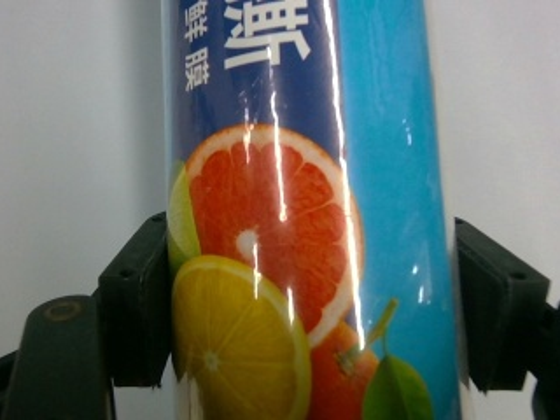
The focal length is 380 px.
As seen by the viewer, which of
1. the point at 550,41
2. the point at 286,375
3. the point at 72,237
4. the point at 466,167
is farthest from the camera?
the point at 550,41

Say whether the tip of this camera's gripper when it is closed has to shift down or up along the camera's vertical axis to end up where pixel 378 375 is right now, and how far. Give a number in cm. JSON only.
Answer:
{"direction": "down", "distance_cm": 2.1}

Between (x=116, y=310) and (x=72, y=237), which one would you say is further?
(x=72, y=237)

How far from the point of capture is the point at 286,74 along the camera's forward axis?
6.6cm

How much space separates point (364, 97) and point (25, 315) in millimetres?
140

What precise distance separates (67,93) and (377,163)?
5.32 inches

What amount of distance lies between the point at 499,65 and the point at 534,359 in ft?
0.590

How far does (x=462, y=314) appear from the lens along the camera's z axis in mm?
81

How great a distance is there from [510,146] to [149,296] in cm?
19.7

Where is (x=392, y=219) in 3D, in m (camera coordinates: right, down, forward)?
(0.020, 0.002, 0.068)

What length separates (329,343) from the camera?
0.063m

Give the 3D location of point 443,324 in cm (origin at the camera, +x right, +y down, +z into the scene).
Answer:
(3.0, 2.1, 6.9)

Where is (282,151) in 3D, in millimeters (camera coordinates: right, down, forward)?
(0, -10, 65)

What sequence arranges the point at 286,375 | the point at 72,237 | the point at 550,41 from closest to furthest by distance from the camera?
the point at 286,375
the point at 72,237
the point at 550,41

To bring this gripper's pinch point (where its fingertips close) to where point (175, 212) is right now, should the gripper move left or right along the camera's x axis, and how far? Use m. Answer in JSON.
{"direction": "left", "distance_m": 0.026}

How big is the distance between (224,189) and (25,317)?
11.6cm

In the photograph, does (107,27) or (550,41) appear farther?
(550,41)

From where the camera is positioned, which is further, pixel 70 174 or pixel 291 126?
pixel 70 174

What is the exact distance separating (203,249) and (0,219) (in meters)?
0.114

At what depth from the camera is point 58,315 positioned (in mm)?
61

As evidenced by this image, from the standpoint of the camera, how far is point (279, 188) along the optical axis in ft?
0.213

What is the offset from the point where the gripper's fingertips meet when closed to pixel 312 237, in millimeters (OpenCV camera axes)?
(0, -2, -48)

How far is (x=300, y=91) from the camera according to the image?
0.066 m

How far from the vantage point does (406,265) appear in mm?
68

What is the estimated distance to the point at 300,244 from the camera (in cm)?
6.4

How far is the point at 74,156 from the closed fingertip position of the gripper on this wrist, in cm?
9.6

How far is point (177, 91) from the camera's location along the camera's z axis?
7.5cm
